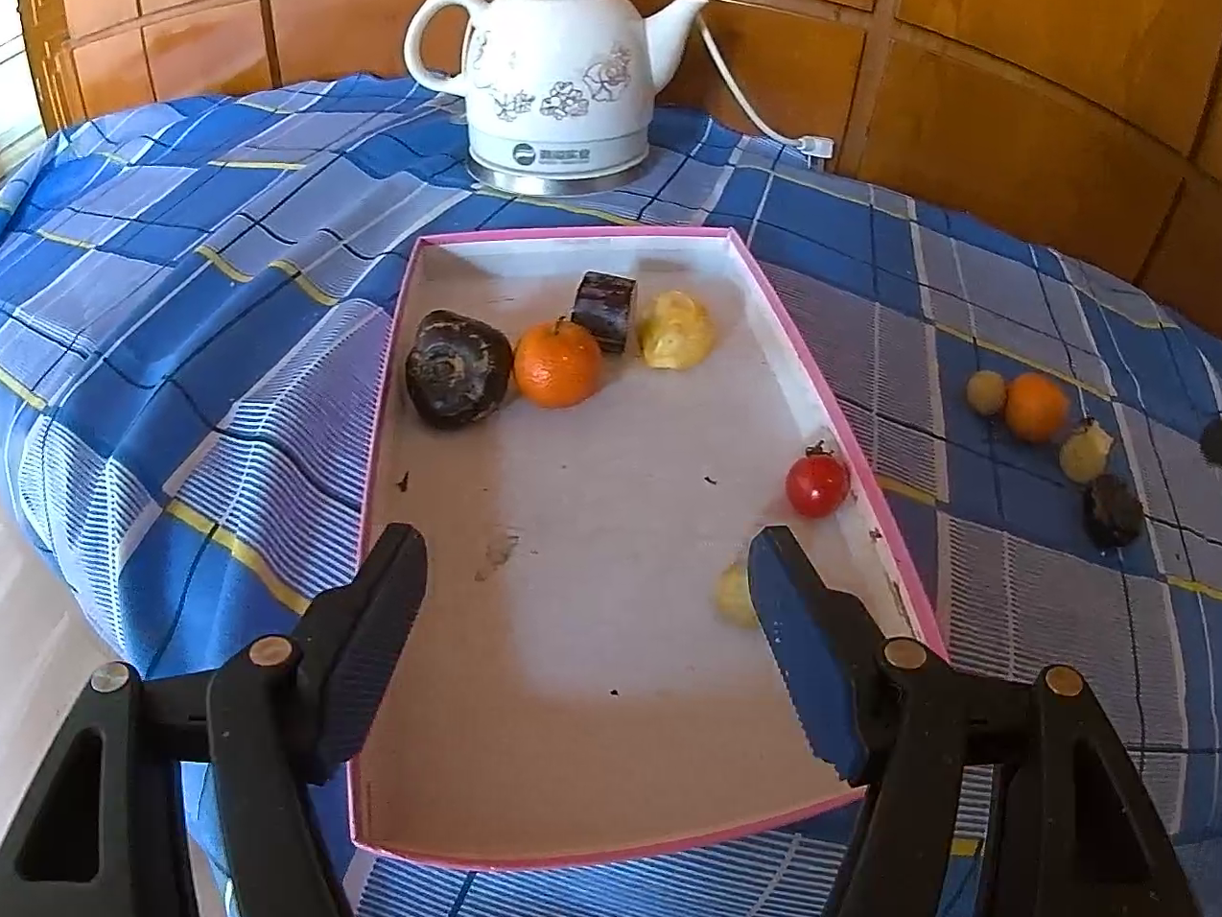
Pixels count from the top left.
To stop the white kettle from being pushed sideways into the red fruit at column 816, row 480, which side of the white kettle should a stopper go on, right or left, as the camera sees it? right
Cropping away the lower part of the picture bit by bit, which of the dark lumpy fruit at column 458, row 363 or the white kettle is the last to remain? the white kettle
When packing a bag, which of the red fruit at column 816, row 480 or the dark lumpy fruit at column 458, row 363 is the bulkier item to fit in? the dark lumpy fruit
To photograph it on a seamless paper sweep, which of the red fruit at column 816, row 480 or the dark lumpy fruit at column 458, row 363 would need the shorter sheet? the red fruit
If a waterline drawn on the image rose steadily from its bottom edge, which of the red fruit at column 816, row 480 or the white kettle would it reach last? the white kettle
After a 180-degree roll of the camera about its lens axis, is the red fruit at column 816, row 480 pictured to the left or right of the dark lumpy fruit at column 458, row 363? left
